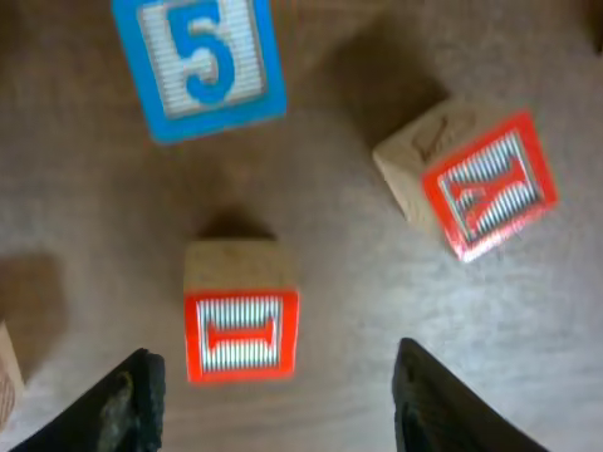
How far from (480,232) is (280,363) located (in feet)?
0.210

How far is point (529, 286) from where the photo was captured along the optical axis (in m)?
0.163

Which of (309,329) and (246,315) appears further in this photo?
(309,329)

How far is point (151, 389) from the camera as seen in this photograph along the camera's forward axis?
8.4 centimetres

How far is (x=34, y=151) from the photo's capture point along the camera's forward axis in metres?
0.108

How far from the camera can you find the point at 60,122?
0.106m

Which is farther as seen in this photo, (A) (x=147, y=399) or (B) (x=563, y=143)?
(B) (x=563, y=143)

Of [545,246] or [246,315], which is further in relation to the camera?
[545,246]

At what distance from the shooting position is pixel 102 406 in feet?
0.209

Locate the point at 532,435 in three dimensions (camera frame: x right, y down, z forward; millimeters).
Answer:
(107, 97, 198)

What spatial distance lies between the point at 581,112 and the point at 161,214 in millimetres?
138

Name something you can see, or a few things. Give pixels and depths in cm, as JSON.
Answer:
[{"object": "counter", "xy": [351, 289], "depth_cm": 14.7}, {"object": "cube", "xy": [488, 182], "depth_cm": 10.5}]

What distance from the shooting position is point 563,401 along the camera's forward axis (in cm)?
19.4

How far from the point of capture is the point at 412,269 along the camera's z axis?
149mm

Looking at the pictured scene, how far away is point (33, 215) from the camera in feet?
0.374

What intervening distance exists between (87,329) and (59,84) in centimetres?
7.9

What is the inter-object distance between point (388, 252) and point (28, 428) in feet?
0.483

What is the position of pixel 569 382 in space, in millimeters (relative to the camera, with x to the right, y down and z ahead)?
(118, 69, 189)
